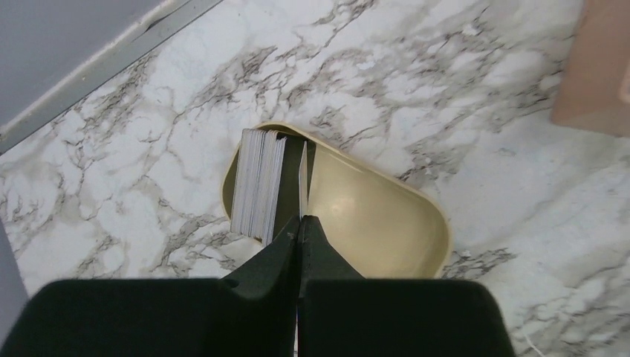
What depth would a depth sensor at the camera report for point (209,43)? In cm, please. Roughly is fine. 33
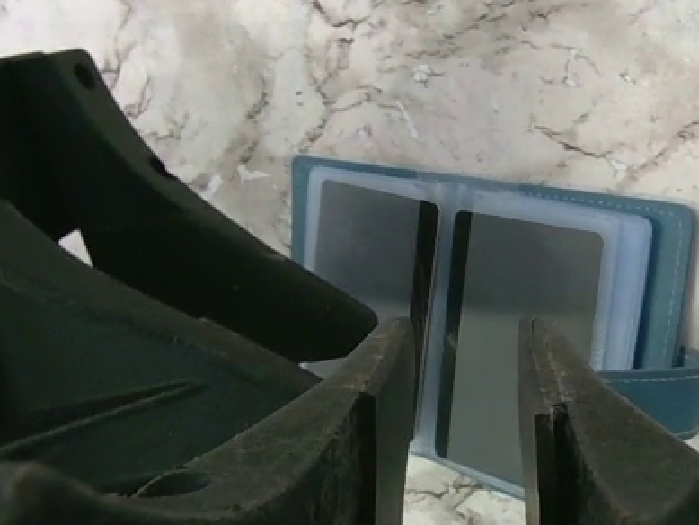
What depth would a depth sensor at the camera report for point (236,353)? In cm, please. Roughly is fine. 18
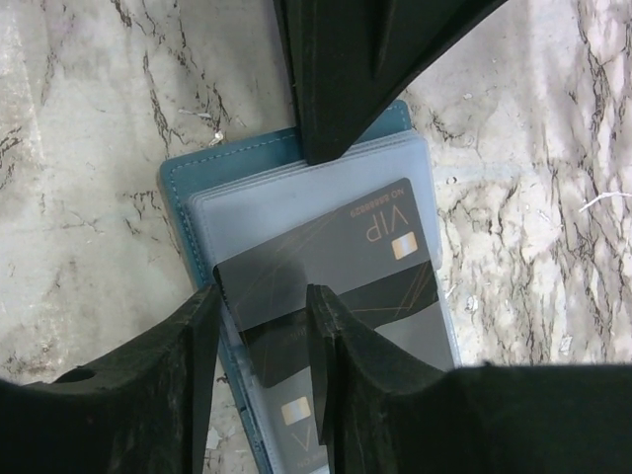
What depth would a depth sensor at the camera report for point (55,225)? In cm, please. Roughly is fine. 14
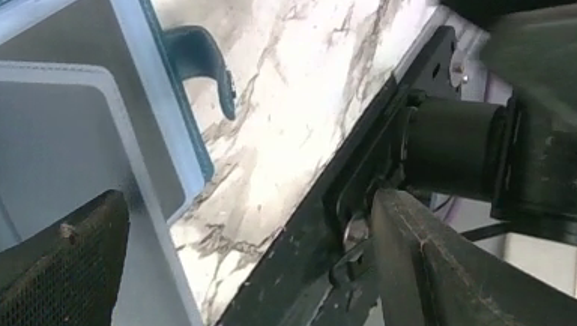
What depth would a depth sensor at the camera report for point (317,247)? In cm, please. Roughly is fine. 37
